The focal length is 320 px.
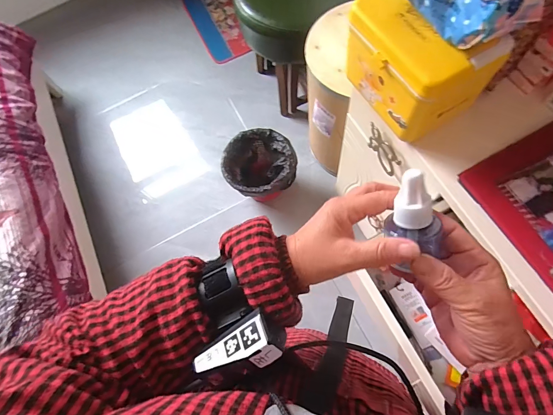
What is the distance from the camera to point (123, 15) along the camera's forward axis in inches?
68.82

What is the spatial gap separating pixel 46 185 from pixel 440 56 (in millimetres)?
1173

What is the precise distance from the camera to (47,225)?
3.216ft

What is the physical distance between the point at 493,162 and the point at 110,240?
1386mm

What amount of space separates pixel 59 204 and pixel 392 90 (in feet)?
3.54

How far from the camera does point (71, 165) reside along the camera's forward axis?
4.481ft

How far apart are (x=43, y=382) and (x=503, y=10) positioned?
0.59 meters

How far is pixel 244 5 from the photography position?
110.5 centimetres

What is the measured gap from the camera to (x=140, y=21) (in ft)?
5.81

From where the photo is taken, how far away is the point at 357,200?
10.25 inches

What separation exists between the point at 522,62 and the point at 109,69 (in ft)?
6.02

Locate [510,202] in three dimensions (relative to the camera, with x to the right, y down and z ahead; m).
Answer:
(0.372, -0.008, 0.512)

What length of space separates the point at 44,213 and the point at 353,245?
1.08 m

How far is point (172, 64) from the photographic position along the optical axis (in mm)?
1712

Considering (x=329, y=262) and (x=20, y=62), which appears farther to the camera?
(x=20, y=62)

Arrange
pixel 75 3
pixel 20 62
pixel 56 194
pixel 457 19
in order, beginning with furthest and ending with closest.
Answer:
1. pixel 75 3
2. pixel 20 62
3. pixel 56 194
4. pixel 457 19

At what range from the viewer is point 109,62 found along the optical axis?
1.73 metres

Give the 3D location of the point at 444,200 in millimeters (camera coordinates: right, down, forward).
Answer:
(300, -13, 577)

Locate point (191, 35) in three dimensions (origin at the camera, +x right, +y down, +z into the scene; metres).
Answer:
(-0.450, -0.915, 1.713)

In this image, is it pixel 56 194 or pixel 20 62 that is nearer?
pixel 56 194

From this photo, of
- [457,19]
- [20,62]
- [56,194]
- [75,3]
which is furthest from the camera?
[75,3]

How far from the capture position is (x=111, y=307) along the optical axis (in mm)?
266

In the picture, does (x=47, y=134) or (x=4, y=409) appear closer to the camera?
(x=4, y=409)
